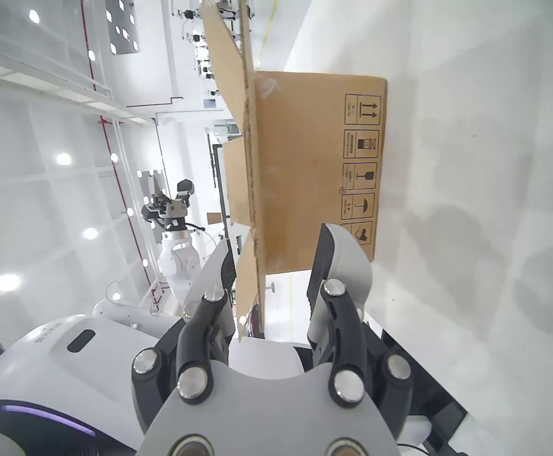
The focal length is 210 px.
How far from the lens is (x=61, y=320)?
405mm

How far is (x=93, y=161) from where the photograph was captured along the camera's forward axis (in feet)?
15.998

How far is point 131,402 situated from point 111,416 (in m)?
0.033

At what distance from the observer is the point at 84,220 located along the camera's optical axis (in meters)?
4.569

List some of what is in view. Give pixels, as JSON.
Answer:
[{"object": "box wall", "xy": [312, 173]}]

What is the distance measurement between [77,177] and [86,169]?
0.392 meters

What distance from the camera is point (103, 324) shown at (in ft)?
1.426

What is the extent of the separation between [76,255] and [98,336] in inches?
214.90

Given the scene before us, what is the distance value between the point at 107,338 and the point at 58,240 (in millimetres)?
5210

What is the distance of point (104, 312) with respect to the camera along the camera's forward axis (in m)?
0.594

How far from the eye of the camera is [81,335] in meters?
0.390

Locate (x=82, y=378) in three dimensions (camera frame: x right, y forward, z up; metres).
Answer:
(-0.315, 0.331, -0.236)

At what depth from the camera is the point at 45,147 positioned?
3.664 meters

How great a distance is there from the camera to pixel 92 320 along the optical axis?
43.1cm

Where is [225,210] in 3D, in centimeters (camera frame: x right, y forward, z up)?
(-25.6, 112.7, 11.5)
